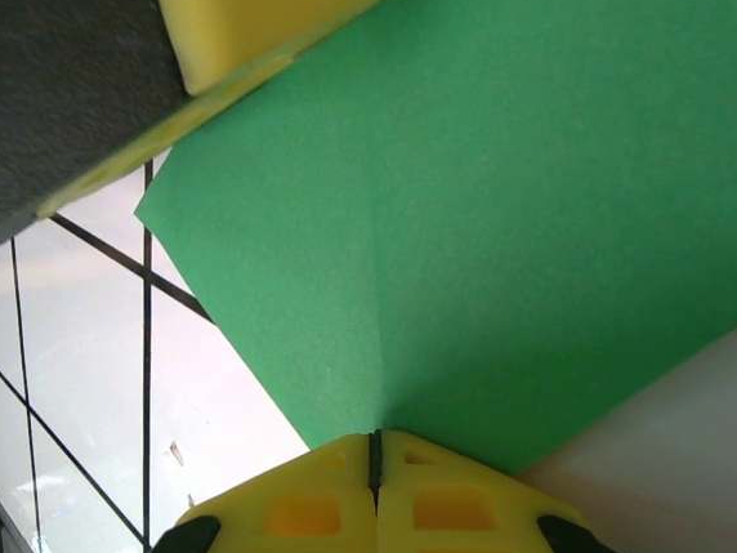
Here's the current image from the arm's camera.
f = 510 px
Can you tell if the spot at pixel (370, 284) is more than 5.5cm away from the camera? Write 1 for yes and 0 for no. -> 1
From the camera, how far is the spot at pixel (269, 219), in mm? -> The distance from the camera to the spot at pixel (269, 219) is 101mm.
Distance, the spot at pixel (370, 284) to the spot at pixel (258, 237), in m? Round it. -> The Euclidean distance from the spot at pixel (370, 284) to the spot at pixel (258, 237) measures 0.03m.
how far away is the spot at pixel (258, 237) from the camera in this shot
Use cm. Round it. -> The z-distance from the camera to the spot at pixel (258, 237) is 10cm.
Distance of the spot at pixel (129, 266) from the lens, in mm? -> Seen from the camera, the spot at pixel (129, 266) lies at a depth of 143mm.
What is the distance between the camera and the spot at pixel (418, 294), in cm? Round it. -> Along the camera's viewing axis, the spot at pixel (418, 294) is 8cm out.
